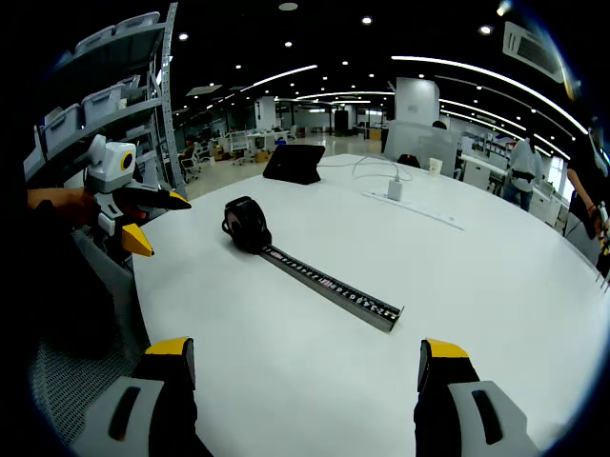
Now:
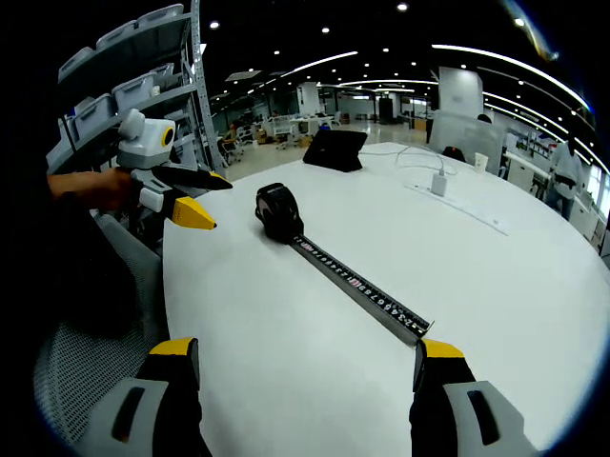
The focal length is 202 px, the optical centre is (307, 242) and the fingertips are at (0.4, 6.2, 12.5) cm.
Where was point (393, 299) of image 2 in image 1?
[363, 293]
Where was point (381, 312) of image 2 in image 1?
[355, 306]
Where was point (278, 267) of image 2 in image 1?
[250, 275]
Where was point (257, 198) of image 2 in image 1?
[226, 212]
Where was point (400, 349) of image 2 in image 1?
[378, 337]
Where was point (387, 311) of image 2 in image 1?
[360, 304]
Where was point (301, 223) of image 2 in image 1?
[269, 233]
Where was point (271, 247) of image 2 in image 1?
[240, 257]
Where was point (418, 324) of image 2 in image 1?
[389, 311]
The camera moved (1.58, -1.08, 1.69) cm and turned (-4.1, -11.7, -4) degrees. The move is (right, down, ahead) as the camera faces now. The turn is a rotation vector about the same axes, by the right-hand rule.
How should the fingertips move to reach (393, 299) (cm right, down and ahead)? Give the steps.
In image 1: (363, 293)
Lens distortion: too large to triangulate
Depth: about 20.5 cm
Right of the camera: about 9.5 cm
Down from the camera: about 6.3 cm
From the fingertips = (right, down, depth) - fingertips = (9.5, 6.3, 20.5) - (0.4, 6.2, 12.5) = (9.1, 0.1, 8.0) cm
Between the fingers? no
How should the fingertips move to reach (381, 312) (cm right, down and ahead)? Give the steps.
In image 1: (355, 306)
Lens distortion: too large to triangulate
Depth: about 19.7 cm
Right of the camera: about 7.9 cm
Down from the camera: about 7.5 cm
From the fingertips = (right, down, depth) - fingertips = (7.9, 7.5, 19.7) - (0.4, 6.2, 12.5) = (7.5, 1.3, 7.2) cm
Between the fingers? no
